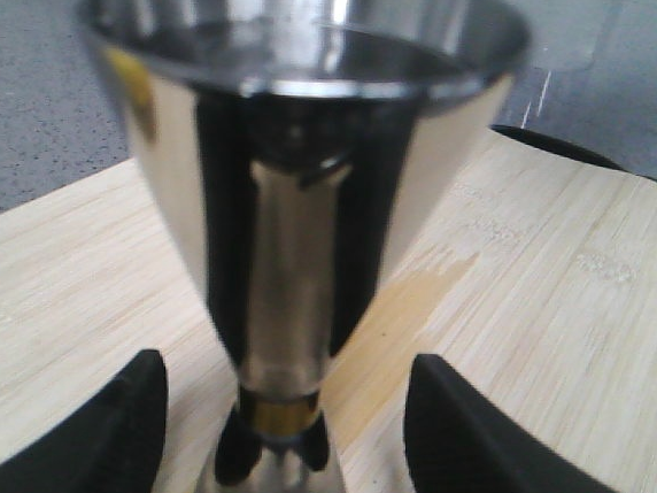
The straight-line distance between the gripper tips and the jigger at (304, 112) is 0.067 m.
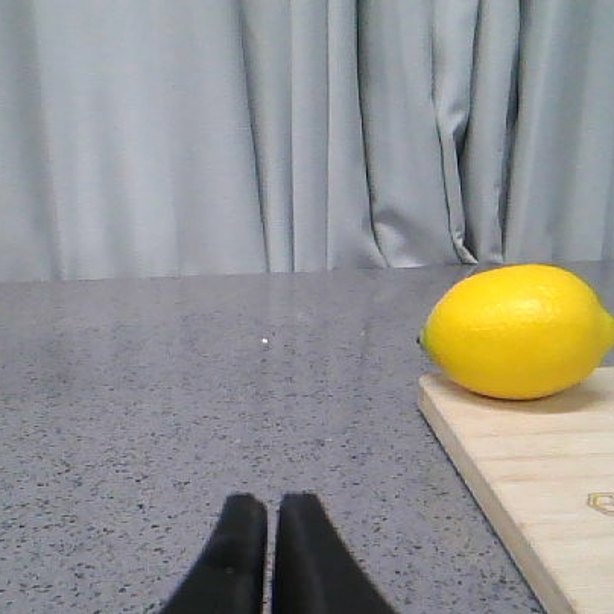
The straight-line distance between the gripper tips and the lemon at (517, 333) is 0.258 m.
